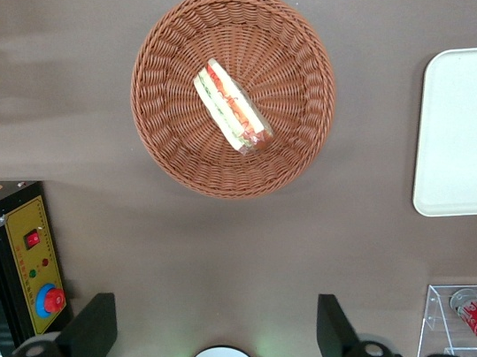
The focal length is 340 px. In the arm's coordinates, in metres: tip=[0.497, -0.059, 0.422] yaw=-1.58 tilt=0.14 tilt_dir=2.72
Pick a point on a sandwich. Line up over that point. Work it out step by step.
Sandwich: pixel (232, 107)
Where the gripper would land: (250, 146)
Gap right in the picture: about -0.020 m
Gap up in the picture: about 0.069 m
Picture right, in the arm's axes = (cos(yaw), sin(yaw)) = (cos(-1.58), sin(-1.58)) = (-0.009, -1.000)
Picture up, in the arm's axes = (-sin(yaw), cos(yaw)) = (1.000, -0.009)
Move = gap right * picture right + gap up * picture up = -0.020 * (-0.009, -1.000) + 0.069 * (1.000, -0.009) = (0.069, 0.019) m
Target = tip + move = (0.497, -0.059) + (0.069, 0.019) = (0.566, -0.040) m
Length of the move = sqrt(0.069^2 + 0.019^2) = 0.072 m
Lined up already (within 0.02 m)? 0.072 >= 0.02, so no
